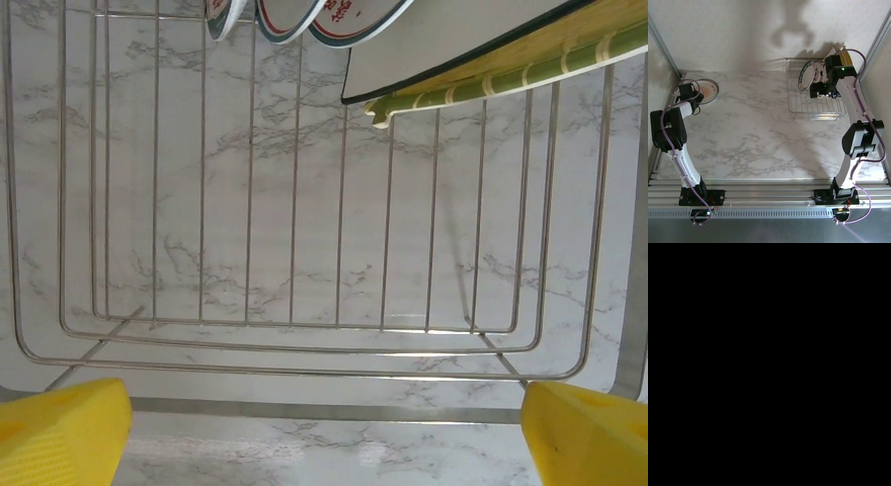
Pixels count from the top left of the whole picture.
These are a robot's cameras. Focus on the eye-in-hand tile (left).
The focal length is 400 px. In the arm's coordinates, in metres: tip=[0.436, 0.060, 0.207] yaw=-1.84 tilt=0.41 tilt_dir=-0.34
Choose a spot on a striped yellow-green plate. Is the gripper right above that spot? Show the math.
Striped yellow-green plate: at (506, 80)
Where the gripper would land: (319, 291)
Offset right in the picture ≈ 0.083 m
Offset up in the picture ≈ 0.109 m
Picture right, in the arm's axes = (cos(yaw), sin(yaw)) = (cos(-1.84), sin(-1.84)) = (-0.266, -0.964)
Picture up, in the arm's axes = (-sin(yaw), cos(yaw)) = (0.964, -0.266)
Move = offset right × picture right + offset up × picture up = 0.083 × (-0.266, -0.964) + 0.109 × (0.964, -0.266) = (0.083, -0.109) m
New position = tip + move = (0.436, 0.060) + (0.083, -0.109) = (0.519, -0.049) m
Length of the move = √(0.083² + (-0.109)²) = 0.137 m
Lined up (within 0.02 m)? 0.137 ≥ 0.02, so no
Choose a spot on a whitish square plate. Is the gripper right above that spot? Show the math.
Whitish square plate: at (455, 52)
Where the gripper would land: (319, 291)
Offset right in the picture ≈ 0.058 m
Offset up in the picture ≈ 0.120 m
Picture right, in the arm's axes = (cos(yaw), sin(yaw)) = (cos(-1.84), sin(-1.84)) = (-0.266, -0.964)
Picture up, in the arm's axes = (-sin(yaw), cos(yaw)) = (0.964, -0.266)
Move = offset right × picture right + offset up × picture up = 0.058 × (-0.266, -0.964) + 0.120 × (0.964, -0.266) = (0.100, -0.088) m
New position = tip + move = (0.436, 0.060) + (0.100, -0.088) = (0.536, -0.028) m
Length of the move = √(0.100² + (-0.088)²) = 0.133 m
Lined up (within 0.02 m)? 0.133 ≥ 0.02, so no
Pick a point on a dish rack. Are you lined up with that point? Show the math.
Dish rack: at (295, 345)
Where the gripper would land: (319, 291)
Offset right in the picture ≈ -0.017 m
Offset up in the picture ≈ -0.039 m
Picture right, in the arm's axes = (cos(yaw), sin(yaw)) = (cos(-1.84), sin(-1.84)) = (-0.266, -0.964)
Picture up, in the arm's axes = (-sin(yaw), cos(yaw)) = (0.964, -0.266)
Move = offset right × picture right + offset up × picture up = -0.017 × (-0.266, -0.964) + (-0.039) × (0.964, -0.266) = (-0.033, 0.027) m
New position = tip + move = (0.436, 0.060) + (-0.033, 0.027) = (0.403, 0.087) m
Length of the move = √((-0.033)² + 0.027²) = 0.043 m
Lined up (within 0.02 m)? 0.043 ≥ 0.02, so no
